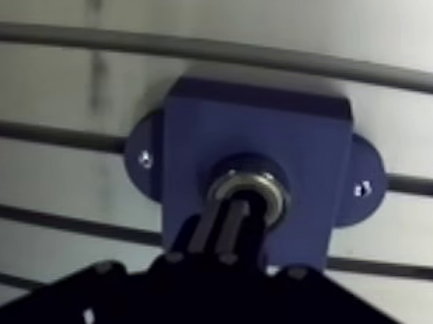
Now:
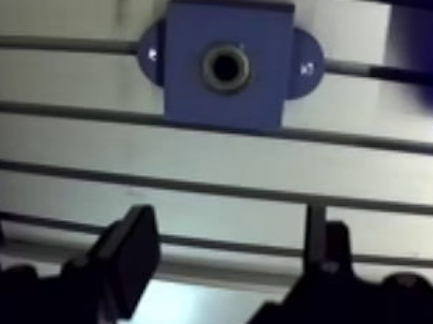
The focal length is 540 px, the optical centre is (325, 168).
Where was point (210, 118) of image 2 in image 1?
hidden
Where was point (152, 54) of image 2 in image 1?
[143, 157]
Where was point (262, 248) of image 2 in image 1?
out of view
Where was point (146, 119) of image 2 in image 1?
[137, 237]
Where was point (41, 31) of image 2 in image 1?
out of view
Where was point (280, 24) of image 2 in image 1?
[329, 132]
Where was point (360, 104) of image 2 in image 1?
[424, 229]
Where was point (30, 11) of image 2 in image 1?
out of view
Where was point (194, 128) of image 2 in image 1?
hidden
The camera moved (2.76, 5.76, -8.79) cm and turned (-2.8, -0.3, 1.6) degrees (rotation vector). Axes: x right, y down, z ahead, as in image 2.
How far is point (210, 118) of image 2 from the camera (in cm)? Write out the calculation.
Same point in image 1: hidden, so can't triangulate
Estimated depth ≈ 32.5 cm
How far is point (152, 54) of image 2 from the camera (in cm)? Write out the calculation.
Same point in image 1: (143, 157)
Lens distortion: too large to triangulate
Estimated depth ≈ 32.0 cm
